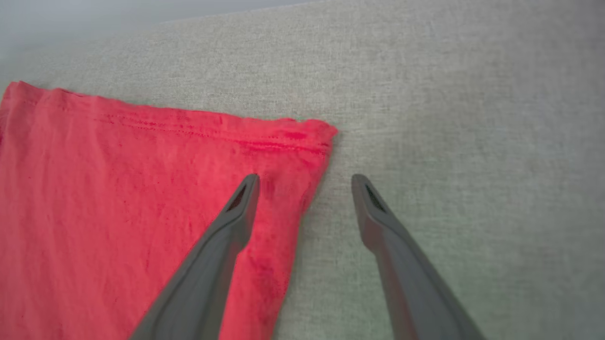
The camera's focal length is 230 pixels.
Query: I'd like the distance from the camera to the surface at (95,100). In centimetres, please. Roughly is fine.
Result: 18
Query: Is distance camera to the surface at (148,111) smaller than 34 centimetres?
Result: yes
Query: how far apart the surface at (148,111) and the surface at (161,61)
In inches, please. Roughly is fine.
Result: 2
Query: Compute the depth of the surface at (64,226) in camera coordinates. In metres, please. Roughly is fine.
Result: 0.16
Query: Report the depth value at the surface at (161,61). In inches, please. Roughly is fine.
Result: 7
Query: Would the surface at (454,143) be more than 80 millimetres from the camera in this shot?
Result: yes
